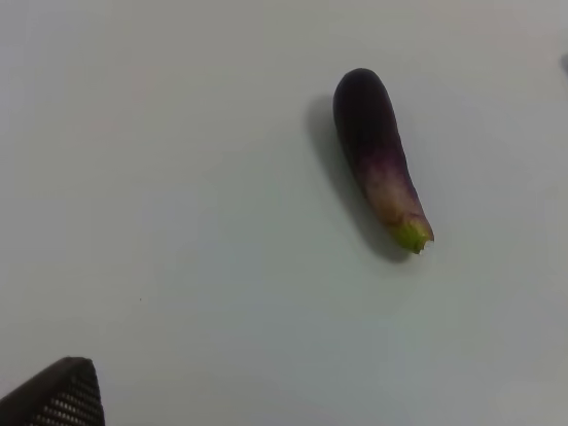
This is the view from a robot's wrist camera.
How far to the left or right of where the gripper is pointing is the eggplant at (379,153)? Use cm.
Right by 3.1 cm
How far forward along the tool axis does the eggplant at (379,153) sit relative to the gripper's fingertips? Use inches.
12.1 in
